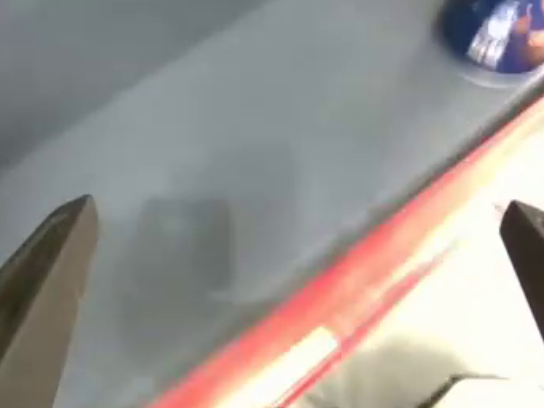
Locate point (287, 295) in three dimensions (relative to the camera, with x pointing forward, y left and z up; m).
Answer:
(0.242, -0.008, -0.044)

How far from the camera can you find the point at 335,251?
25.2cm

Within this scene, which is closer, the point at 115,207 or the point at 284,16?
the point at 115,207

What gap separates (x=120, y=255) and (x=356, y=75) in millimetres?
163

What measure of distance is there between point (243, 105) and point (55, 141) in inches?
4.07

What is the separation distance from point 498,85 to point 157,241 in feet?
0.67

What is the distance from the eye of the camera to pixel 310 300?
24.5cm

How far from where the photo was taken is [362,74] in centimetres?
29.9

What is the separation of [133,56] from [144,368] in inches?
7.00

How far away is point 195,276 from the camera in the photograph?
248 millimetres

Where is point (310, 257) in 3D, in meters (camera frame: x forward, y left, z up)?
(0.250, -0.019, -0.026)

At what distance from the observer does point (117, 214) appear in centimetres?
26.2

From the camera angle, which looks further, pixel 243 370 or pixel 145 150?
pixel 145 150

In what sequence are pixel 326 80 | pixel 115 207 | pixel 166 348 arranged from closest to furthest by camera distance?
pixel 166 348 → pixel 115 207 → pixel 326 80

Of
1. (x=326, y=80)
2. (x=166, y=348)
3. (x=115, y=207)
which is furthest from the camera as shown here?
(x=326, y=80)

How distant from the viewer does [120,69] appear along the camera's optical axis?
30.0cm

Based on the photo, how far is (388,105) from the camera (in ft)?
0.95

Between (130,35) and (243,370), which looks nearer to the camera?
(243,370)

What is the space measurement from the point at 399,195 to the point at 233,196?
0.276 feet

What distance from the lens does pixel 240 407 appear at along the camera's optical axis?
0.25 meters

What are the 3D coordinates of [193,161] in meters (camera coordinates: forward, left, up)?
(0.275, 0.041, 0.022)

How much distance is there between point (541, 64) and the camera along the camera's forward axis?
29.8cm

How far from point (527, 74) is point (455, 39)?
0.146ft
